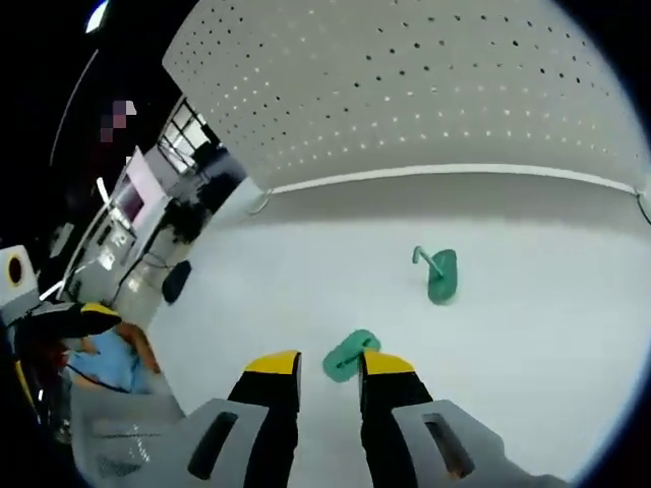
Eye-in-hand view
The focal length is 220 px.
What distance separates the upright white perforated pegboard near (x=427, y=92) from the small green plastic hook near (x=351, y=356)? In cm, please.

around 24.7 centimetres

What distance separates point (x=184, y=156) from point (x=315, y=204)? In cm, please.

around 608.9 centimetres

What distance separates point (x=378, y=148) from point (x=416, y=238)? In cm, please.

around 12.7 centimetres

What distance separates point (x=297, y=86) from point (x=245, y=210)? In cm, please.

around 28.1 centimetres

Is the small green plastic hook near (x=351, y=356) or is point (x=245, y=210) the farther one from the camera?

point (x=245, y=210)

What's the additional depth of point (x=184, y=156) compared with point (x=378, y=148)? In cm, please.

around 411.0 centimetres

From where this photo was taken, how far away is the upright white perforated pegboard near (x=427, y=92)? In cm, please.

around 15.3 centimetres

